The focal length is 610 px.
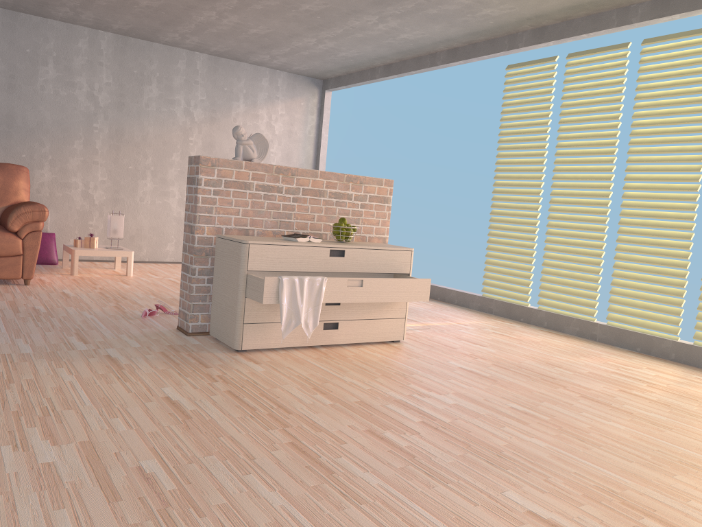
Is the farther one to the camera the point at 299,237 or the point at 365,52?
the point at 365,52

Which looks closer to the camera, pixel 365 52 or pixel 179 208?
pixel 365 52

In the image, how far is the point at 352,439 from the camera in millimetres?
2205

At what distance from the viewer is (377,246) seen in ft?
12.5

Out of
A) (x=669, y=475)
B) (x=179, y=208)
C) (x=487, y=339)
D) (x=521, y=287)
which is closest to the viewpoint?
(x=669, y=475)

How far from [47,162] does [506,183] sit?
4.65m

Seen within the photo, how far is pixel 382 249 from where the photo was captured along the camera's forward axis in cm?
374

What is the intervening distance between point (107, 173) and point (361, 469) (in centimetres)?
567

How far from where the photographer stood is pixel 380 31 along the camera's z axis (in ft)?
18.3

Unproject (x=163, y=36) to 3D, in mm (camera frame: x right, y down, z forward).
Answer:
(-1999, -2415, 6481)

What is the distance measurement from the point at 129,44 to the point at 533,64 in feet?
14.0

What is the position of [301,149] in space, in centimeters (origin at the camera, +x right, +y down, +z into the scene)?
(-64, -149, 794)

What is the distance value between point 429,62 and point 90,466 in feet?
17.7

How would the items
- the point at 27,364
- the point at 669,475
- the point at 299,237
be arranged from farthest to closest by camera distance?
the point at 299,237 → the point at 27,364 → the point at 669,475

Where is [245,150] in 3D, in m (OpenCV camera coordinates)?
(-0.65, -0.69, 3.71)

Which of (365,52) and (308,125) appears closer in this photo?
(365,52)

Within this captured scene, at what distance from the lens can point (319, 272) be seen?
12.0 ft

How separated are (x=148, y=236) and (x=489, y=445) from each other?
5.60m

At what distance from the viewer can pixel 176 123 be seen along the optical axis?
701 centimetres

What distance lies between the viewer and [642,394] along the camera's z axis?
3184 millimetres

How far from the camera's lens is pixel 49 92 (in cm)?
626

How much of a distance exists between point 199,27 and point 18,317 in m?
3.55

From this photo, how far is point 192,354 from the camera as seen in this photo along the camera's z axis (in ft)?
10.4
